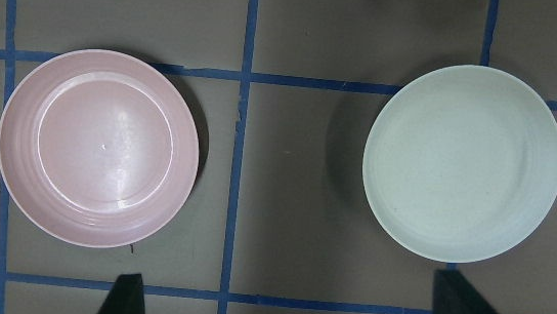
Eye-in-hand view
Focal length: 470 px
Is the cream-white plate at pixel (463, 162) on the gripper's right or left side?
Right, judging by the image.
How far left/right must the TCP travel to sit in line with the pale pink plate at pixel (98, 148) in cm?
About 17.3 centimetres to the left.
What's the forward offset of the pale pink plate at pixel (98, 148) from the fingertips along the tool axis in cm?
Approximately 33.9 centimetres.
How far to go forward till I'm level with the cream-white plate at pixel (463, 162) in cm?
Still 33.5 centimetres.
